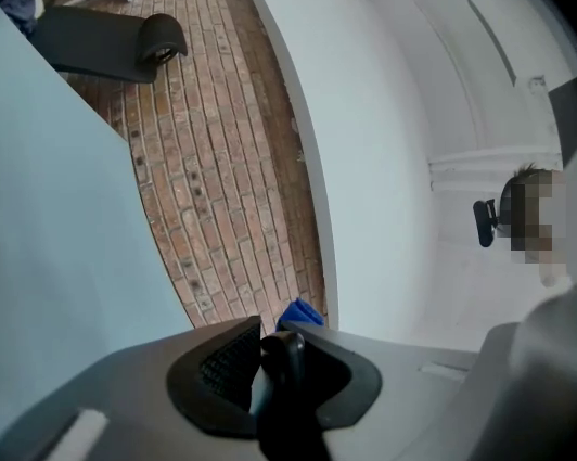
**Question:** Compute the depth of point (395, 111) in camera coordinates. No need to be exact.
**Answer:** 87 cm.

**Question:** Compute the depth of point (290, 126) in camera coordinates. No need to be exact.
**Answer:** 70 cm.

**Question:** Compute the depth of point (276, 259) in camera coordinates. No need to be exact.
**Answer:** 73 cm.

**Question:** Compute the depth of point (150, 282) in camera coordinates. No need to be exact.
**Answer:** 38 cm.

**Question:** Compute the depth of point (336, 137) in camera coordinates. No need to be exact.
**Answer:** 65 cm.

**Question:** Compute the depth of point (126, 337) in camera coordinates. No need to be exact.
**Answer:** 27 cm.

